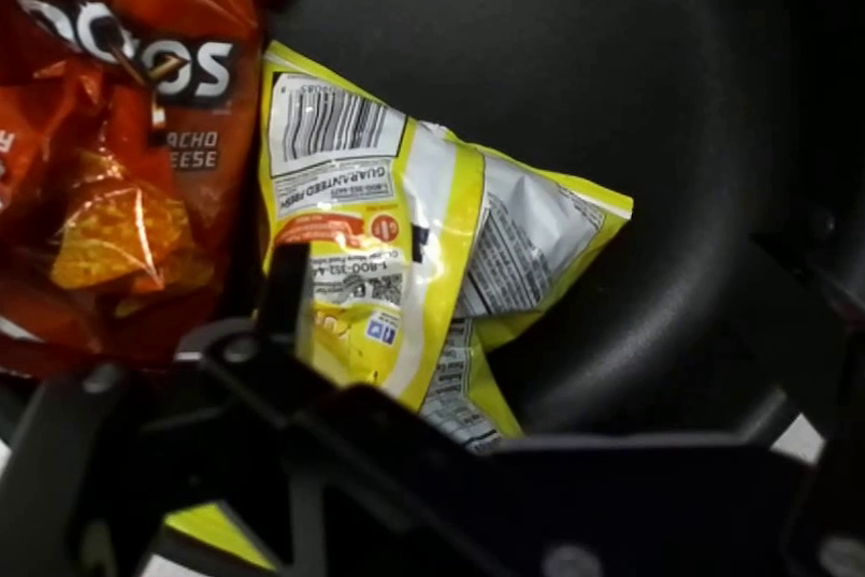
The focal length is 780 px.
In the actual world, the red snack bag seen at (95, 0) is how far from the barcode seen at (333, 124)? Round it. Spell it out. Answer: seven centimetres
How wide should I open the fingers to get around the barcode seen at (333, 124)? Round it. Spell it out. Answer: three centimetres
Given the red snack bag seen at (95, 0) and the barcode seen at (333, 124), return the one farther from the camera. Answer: the barcode
